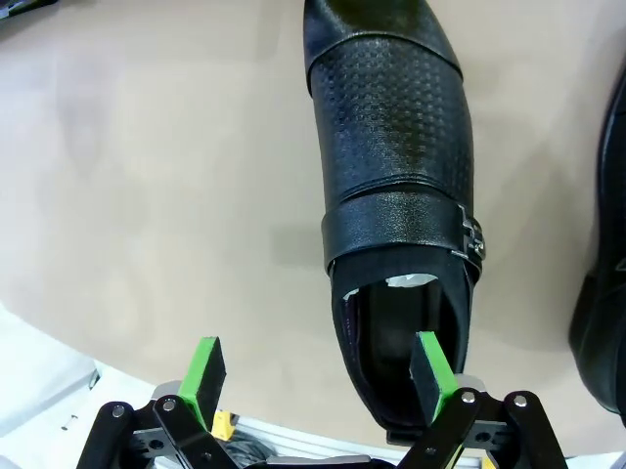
- the spot at column 58, row 21 observed depth: 21.7 cm
- the spot at column 99, row 453 observed depth: 7.0 cm
- the spot at column 558, row 359 observed depth: 23.4 cm
- the spot at column 75, row 36 observed depth: 22.1 cm
